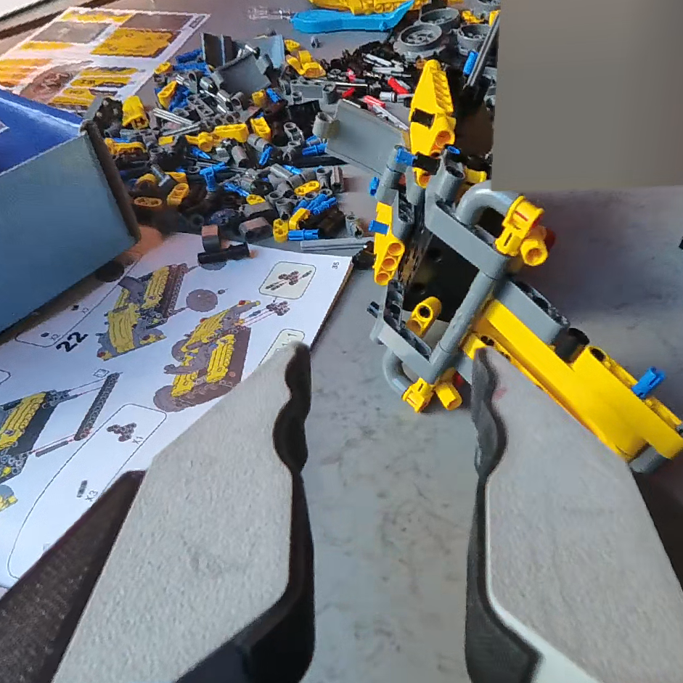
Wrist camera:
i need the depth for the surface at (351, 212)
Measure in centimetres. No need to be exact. approximately 31 cm
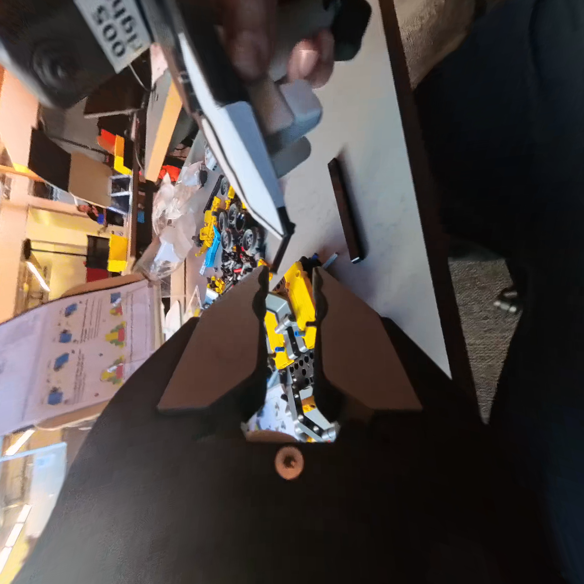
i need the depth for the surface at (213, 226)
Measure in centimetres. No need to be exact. approximately 43 cm
